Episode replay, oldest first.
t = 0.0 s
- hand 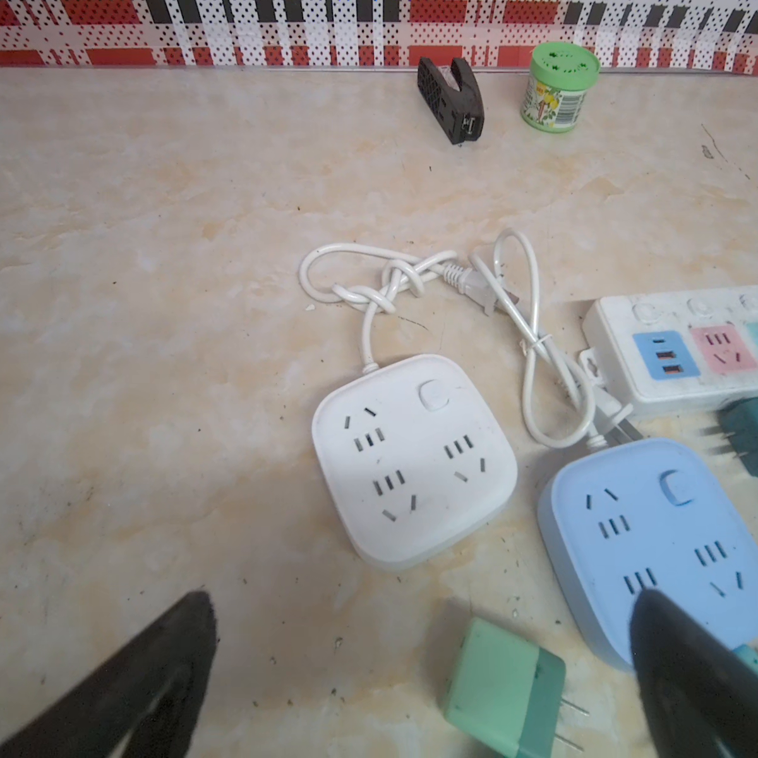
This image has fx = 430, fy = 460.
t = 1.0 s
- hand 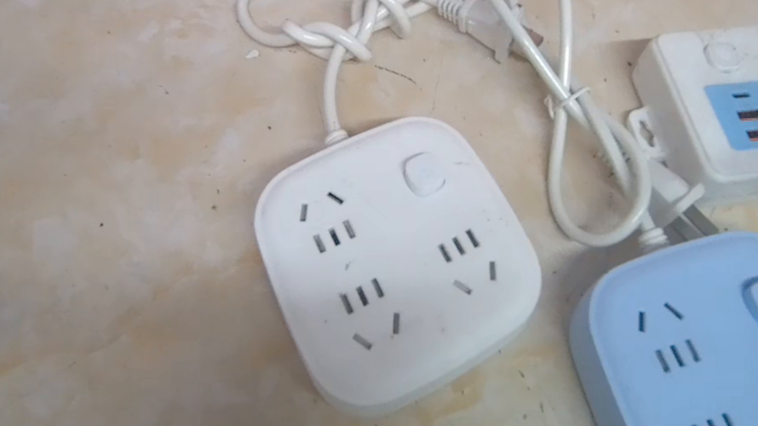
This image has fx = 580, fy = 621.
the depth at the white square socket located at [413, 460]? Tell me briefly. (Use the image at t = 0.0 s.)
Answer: The depth is 22.7 centimetres.
